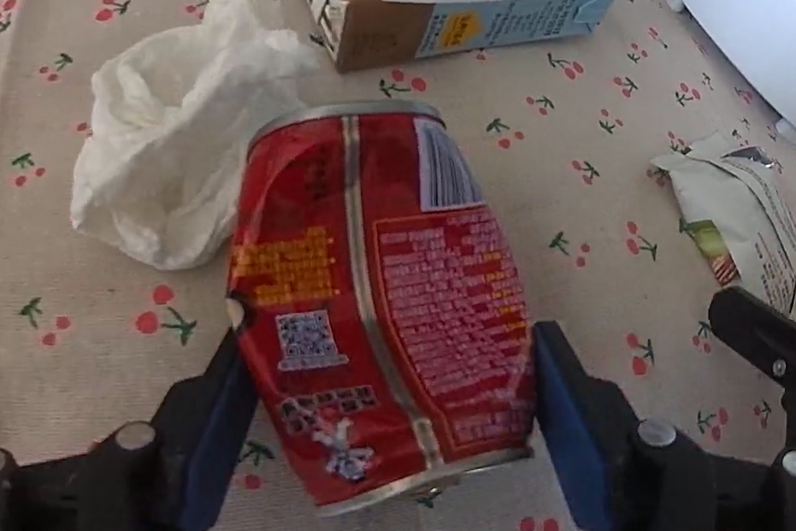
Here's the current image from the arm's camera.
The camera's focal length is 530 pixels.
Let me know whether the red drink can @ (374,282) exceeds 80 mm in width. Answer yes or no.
no
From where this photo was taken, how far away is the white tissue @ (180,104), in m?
Estimated at 0.116 m.
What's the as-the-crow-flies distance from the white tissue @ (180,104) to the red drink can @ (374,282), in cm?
Roughly 6.3 cm.
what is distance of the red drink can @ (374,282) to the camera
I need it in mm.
Estimated at 98 mm.
